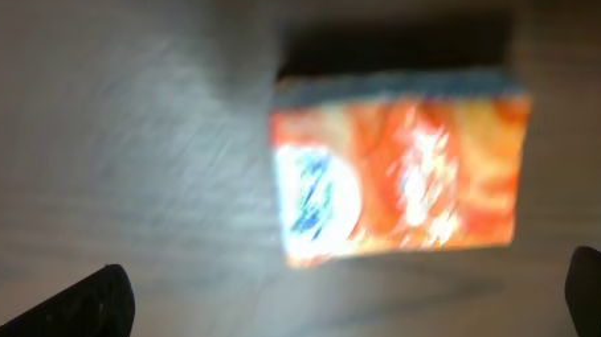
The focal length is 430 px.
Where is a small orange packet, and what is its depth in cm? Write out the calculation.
Location: (397, 142)
Opposite edges: (276, 174), (520, 159)
Size in pixels = √((520 - 276)² + (174 - 159)²) = 244 px
Actual size ≈ 7.1 cm
Depth = focal length · actual size / size in pixels = 430 · 7.1 / 244 = 12.5 cm
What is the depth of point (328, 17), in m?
0.13
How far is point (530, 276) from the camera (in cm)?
18.6
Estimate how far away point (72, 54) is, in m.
0.13
